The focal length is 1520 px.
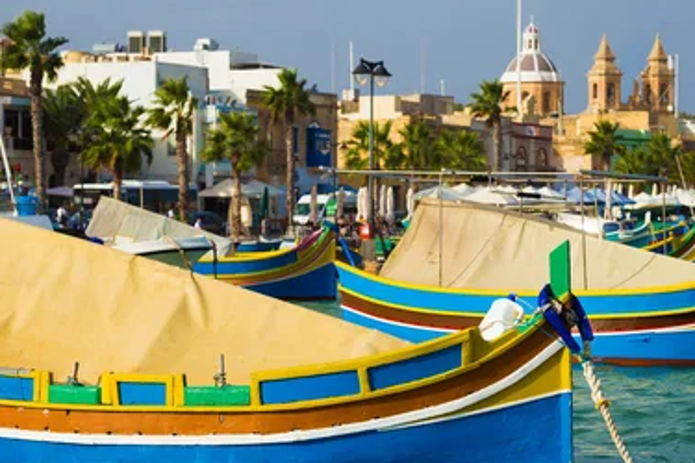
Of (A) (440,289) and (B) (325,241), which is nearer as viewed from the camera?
(A) (440,289)

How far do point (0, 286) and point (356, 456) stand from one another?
5.09m

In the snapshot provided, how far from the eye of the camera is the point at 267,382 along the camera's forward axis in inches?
612

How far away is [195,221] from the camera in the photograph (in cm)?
6922

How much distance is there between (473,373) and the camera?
15.5 metres

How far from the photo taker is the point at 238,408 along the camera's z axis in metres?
15.6

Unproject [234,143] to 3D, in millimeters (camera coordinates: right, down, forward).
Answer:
(-5433, -4231, 73139)

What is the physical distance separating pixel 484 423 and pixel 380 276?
1465cm

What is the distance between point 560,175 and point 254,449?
680 inches

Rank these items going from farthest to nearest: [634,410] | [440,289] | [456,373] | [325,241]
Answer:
[325,241] → [440,289] → [634,410] → [456,373]

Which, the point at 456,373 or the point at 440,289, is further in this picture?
the point at 440,289

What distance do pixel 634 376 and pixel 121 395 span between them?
1336cm

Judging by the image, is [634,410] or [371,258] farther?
[371,258]

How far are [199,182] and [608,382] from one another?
5498 cm

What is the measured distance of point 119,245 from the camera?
40.5m

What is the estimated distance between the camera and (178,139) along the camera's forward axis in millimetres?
66026

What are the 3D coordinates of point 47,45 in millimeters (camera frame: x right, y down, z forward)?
(-11380, -7060, 57634)

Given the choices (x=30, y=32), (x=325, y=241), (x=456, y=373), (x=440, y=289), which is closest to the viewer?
(x=456, y=373)

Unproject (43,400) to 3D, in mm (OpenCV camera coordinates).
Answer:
(-3215, 1793, 16164)

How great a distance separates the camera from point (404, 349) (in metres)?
15.8

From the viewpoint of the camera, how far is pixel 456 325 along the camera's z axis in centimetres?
2810

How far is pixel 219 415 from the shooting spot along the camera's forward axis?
1570 centimetres

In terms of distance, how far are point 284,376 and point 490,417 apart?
7.11ft
